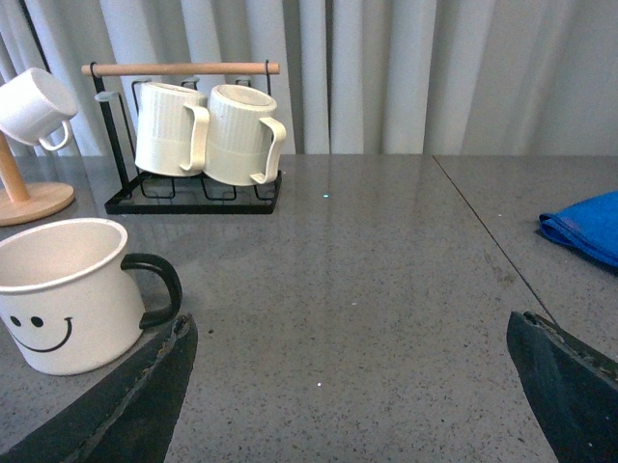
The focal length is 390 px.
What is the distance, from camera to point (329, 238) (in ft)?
1.453

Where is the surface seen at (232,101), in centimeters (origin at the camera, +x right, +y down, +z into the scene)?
(-8.2, -14.3, 40.7)

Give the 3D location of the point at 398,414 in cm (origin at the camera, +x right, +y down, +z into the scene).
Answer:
(5.8, 11.7, 25.0)

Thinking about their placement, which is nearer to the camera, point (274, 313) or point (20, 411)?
point (20, 411)

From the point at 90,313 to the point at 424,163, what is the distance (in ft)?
1.832

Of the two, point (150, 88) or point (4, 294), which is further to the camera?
point (150, 88)

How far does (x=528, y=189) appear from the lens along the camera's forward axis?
559mm

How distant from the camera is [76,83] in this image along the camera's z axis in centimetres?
66.9

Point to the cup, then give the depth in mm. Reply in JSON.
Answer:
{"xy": [67, 289], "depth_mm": 238}

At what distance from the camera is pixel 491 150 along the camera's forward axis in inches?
28.59

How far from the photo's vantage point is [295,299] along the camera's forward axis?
13.83 inches

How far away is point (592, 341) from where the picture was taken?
11.87 inches

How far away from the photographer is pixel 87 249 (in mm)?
311

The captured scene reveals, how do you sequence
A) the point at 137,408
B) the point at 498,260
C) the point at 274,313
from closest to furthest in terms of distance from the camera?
the point at 137,408
the point at 274,313
the point at 498,260

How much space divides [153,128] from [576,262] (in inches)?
18.90

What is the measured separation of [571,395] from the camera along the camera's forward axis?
3.09 inches

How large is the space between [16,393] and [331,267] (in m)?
0.272

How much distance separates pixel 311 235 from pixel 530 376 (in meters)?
0.365
